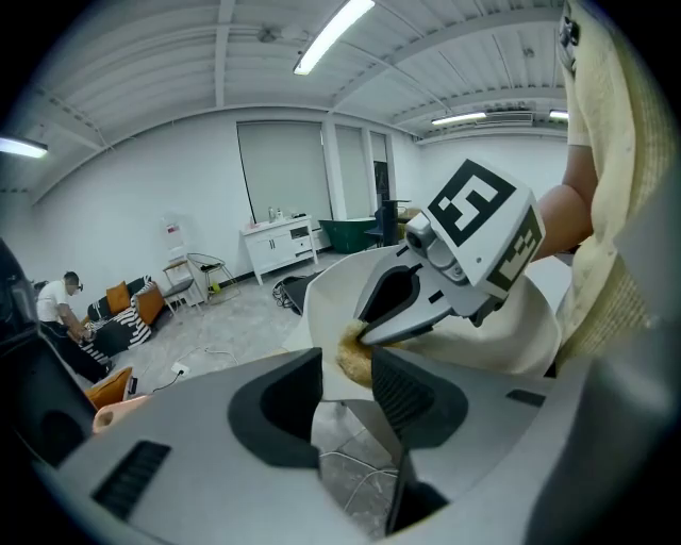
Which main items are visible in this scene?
A white cabinet, a green bathtub, a chair, cushions, a large pale basin-like object, two grippers and two people are visible.
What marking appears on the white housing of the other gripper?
It bears black-and-white square markers resembling fiducial tags.
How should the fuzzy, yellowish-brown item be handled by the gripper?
Grip it gently but securely.
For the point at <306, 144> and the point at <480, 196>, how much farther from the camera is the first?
2.41 meters
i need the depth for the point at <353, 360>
0.15 meters
